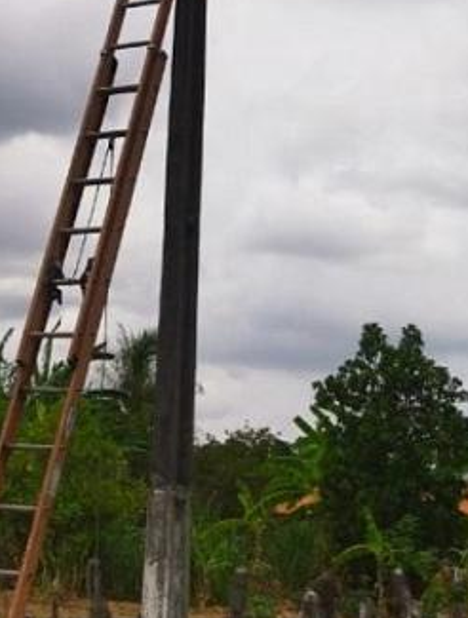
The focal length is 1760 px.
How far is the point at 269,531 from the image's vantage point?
20.3m

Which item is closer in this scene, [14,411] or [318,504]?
[14,411]

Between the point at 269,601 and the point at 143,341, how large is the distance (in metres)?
14.6

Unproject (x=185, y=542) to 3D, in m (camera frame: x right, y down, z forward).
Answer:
(-0.22, 1.06, 8.05)

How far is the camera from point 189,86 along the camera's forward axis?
8.29 m

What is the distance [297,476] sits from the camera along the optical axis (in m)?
21.2

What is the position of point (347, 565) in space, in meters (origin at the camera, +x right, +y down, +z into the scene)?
(1.18, 2.70, 18.81)

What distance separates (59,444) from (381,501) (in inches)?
456

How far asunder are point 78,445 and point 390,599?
354 centimetres

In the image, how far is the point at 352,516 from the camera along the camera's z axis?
62.2 ft

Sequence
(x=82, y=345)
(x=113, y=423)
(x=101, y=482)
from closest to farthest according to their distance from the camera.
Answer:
(x=82, y=345) → (x=101, y=482) → (x=113, y=423)

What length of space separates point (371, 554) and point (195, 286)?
10.6 metres

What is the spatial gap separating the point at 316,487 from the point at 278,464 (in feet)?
6.11

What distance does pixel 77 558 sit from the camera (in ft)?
58.1

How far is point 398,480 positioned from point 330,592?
10.5m

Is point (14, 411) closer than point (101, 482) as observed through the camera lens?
Yes

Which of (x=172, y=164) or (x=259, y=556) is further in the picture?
(x=259, y=556)

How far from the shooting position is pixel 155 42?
7.82 m

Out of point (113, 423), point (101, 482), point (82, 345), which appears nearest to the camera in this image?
point (82, 345)

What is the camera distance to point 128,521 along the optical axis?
18887mm

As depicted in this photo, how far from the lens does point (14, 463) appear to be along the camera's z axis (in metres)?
18.1

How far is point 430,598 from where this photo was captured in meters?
14.4

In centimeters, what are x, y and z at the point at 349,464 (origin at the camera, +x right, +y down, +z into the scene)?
(121, 165, 1891)
